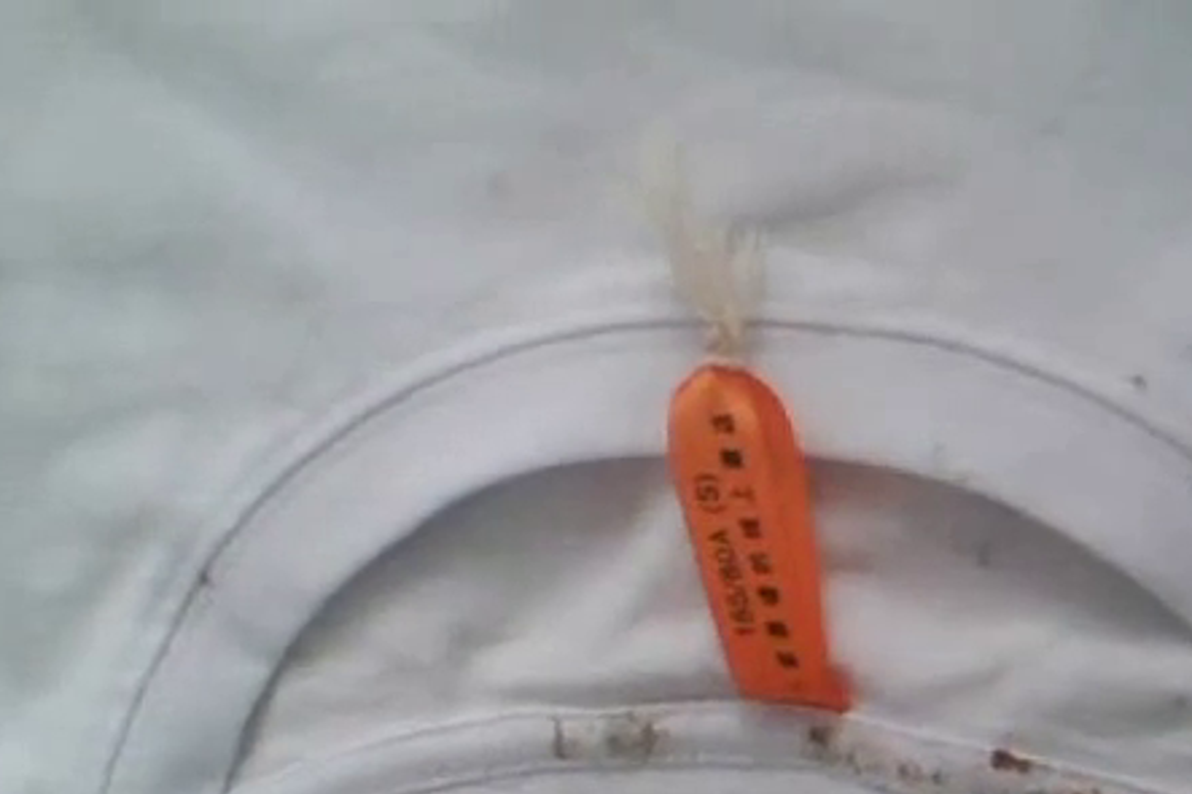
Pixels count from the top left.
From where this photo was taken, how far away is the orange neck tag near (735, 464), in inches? 7.0
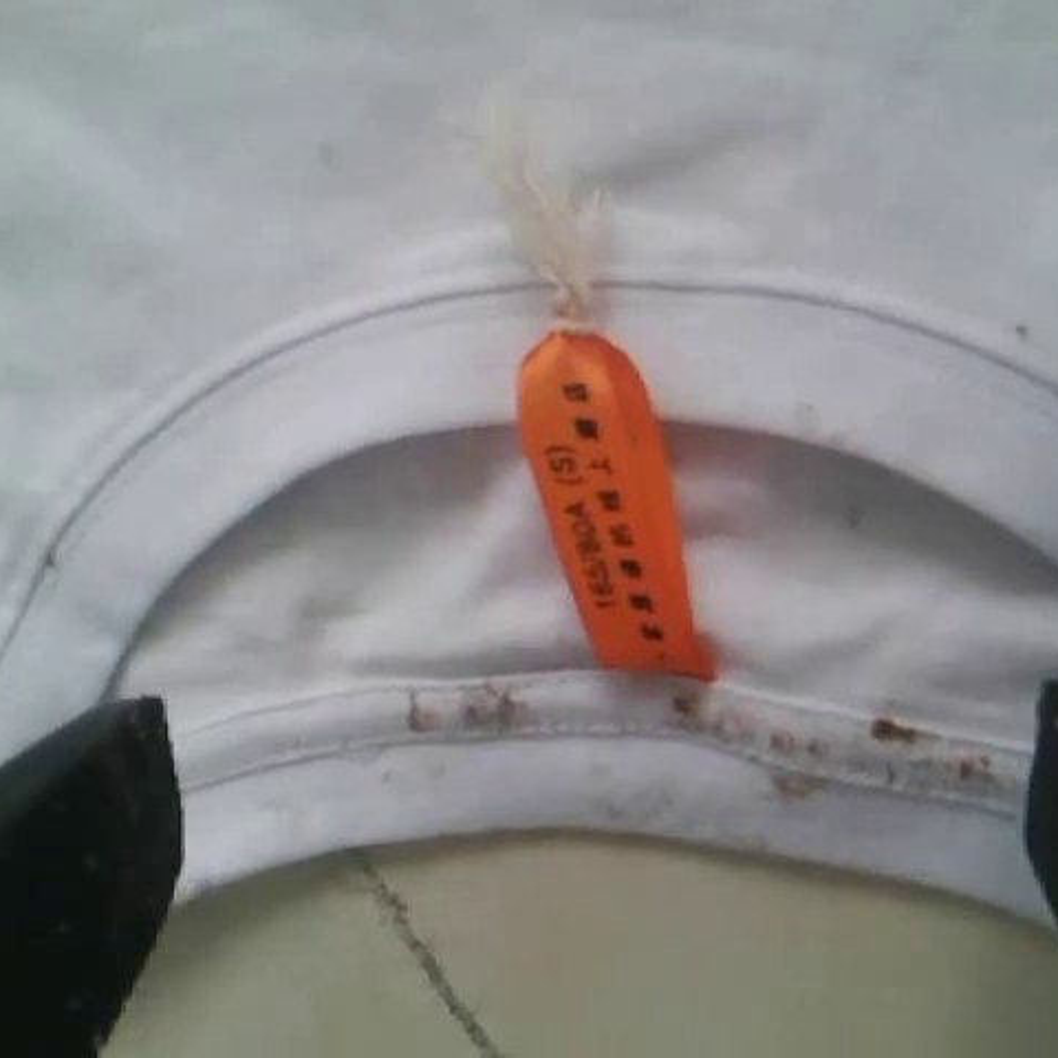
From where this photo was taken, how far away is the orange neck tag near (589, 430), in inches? 5.4
